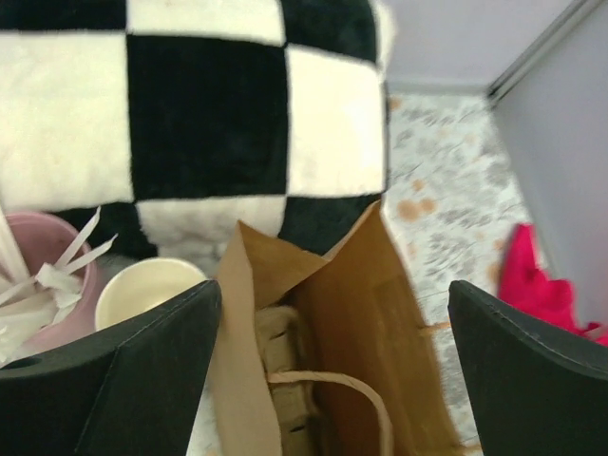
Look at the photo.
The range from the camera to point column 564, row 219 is 0.714 m.
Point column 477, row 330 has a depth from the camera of 0.114 m.
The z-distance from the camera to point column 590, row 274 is 0.674 m.
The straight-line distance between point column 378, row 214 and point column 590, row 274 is 0.619 m.
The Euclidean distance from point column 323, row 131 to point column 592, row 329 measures 0.575 m.
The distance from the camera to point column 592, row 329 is 0.642 m.
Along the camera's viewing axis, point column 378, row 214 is 0.269 m out.
